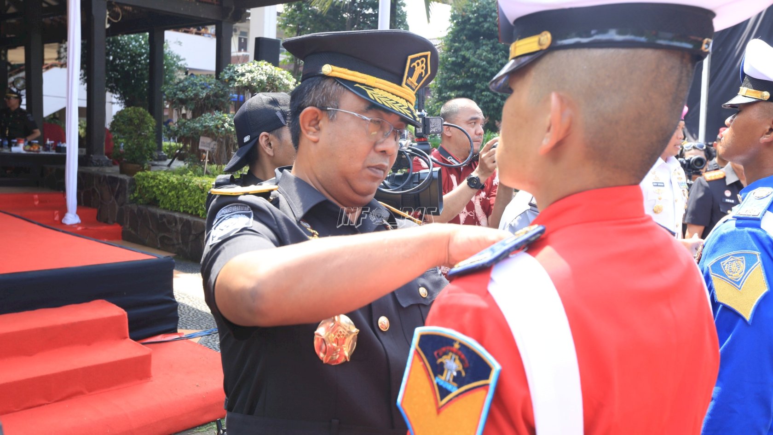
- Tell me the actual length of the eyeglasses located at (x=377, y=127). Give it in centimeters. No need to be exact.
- It comes to about 13cm.
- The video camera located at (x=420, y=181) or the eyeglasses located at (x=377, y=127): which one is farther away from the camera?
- The video camera.
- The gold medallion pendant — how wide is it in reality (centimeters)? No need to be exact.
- Looks like 7cm.
